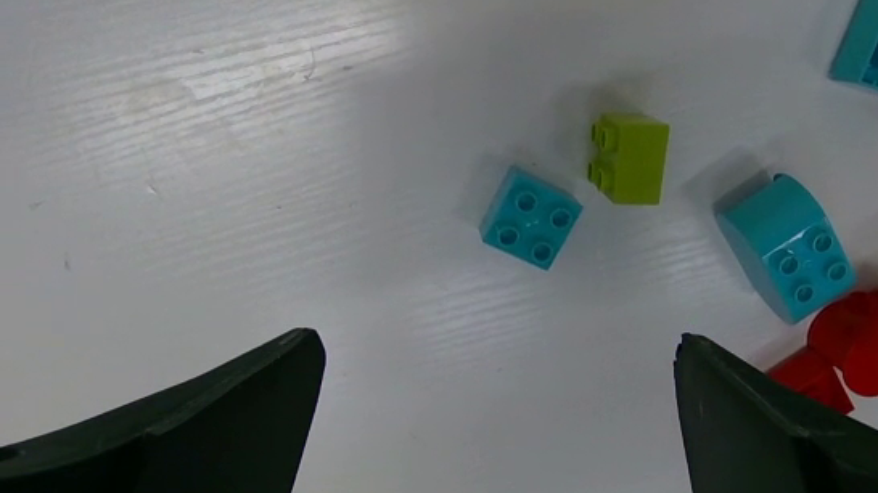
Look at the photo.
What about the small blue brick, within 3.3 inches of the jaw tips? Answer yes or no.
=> No
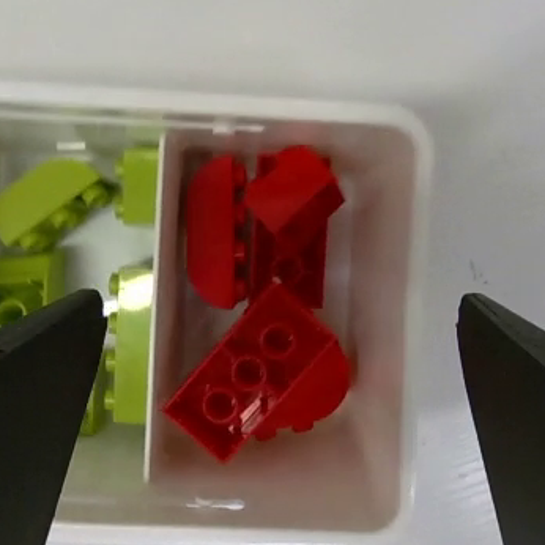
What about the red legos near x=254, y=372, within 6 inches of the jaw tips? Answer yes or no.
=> Yes
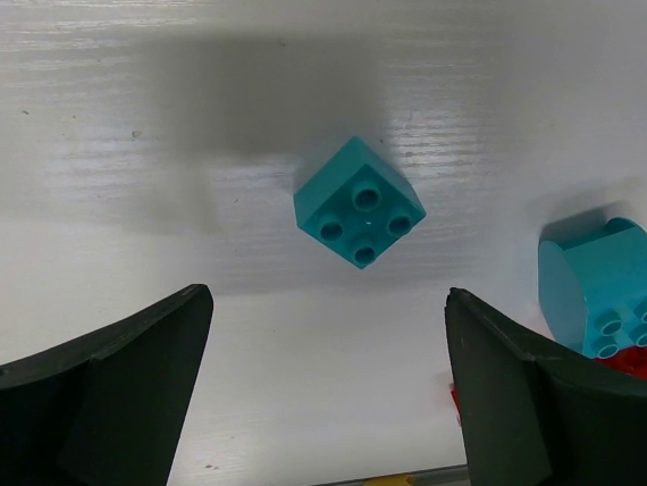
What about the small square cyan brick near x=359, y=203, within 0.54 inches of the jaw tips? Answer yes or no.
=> No
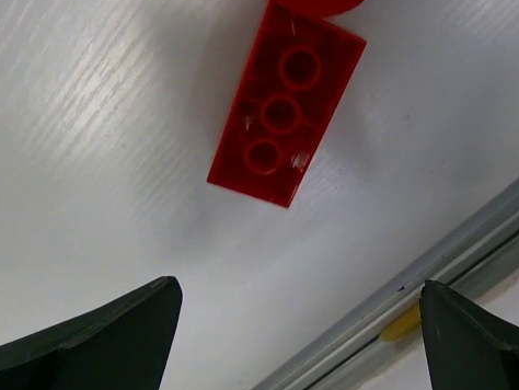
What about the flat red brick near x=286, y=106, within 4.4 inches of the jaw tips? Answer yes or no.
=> Yes
